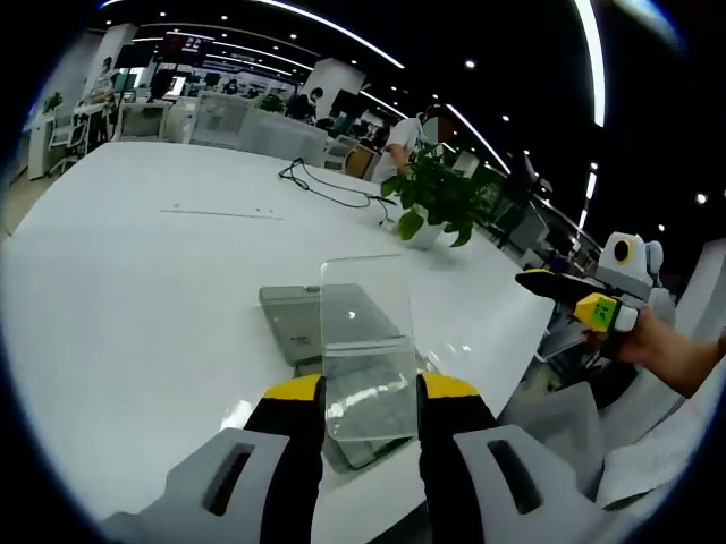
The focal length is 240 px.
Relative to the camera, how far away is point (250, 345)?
0.239 m

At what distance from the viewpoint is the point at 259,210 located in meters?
0.492

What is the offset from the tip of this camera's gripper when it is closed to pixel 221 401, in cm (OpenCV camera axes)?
(-14.3, 6.6, 5.5)

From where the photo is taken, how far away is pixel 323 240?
1.679 feet

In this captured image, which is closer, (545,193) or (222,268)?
(222,268)

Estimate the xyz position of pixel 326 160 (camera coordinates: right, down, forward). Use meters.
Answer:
(-0.504, -1.316, 2.606)

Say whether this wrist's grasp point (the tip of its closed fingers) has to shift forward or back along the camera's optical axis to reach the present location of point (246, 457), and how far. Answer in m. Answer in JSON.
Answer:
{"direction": "back", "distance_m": 0.069}

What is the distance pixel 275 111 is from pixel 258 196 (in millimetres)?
2677

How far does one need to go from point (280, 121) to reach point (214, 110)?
682 millimetres

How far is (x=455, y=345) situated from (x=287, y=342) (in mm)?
316

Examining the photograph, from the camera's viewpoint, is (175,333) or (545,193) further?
(545,193)

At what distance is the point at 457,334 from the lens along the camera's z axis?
447 millimetres

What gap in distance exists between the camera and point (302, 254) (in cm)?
43.4

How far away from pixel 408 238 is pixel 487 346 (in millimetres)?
371

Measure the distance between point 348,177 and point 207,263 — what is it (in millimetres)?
1031

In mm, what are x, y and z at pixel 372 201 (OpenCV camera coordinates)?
(18, -294, 982)

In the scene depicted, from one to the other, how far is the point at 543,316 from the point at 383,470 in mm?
1069

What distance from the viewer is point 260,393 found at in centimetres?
20.0

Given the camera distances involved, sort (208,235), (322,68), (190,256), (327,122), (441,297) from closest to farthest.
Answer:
(190,256) < (208,235) < (441,297) < (327,122) < (322,68)

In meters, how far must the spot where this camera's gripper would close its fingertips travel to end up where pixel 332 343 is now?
0.032

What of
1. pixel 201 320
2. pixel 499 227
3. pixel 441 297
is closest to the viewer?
pixel 201 320

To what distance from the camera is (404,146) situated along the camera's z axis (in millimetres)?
1427

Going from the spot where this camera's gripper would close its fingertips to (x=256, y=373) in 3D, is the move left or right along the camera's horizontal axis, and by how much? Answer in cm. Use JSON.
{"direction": "left", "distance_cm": 12.1}

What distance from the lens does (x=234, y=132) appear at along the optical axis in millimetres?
1196

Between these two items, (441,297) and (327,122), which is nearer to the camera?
(441,297)

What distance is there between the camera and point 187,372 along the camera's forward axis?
0.564 feet

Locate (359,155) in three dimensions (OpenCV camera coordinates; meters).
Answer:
(-0.187, -2.286, 4.369)
